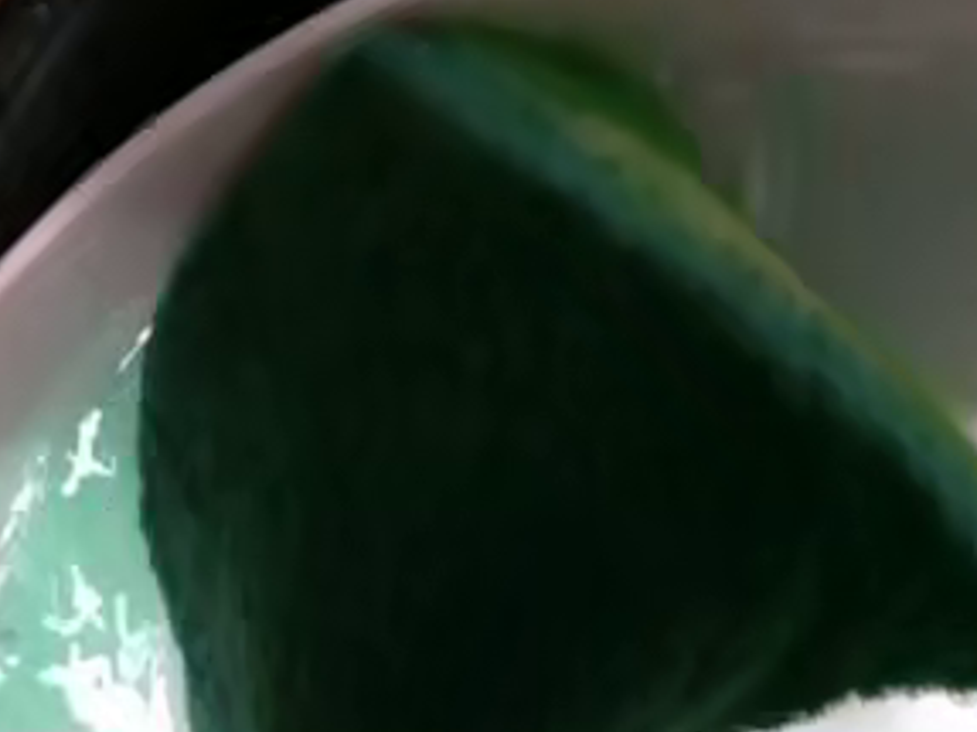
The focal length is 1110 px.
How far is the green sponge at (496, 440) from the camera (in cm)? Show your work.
Physical span ~ 6.0 cm
Endpoints: (144, 534), (865, 343)
Apparent span = sqrt((865 - 144)**2 + (534 - 343)**2) = 746 px
Depth = focal length * physical span / apparent span = 1110 * 6.0 / 746 = 8.9 cm
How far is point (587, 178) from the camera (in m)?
0.079
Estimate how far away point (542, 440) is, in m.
0.081
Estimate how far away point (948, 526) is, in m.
0.095
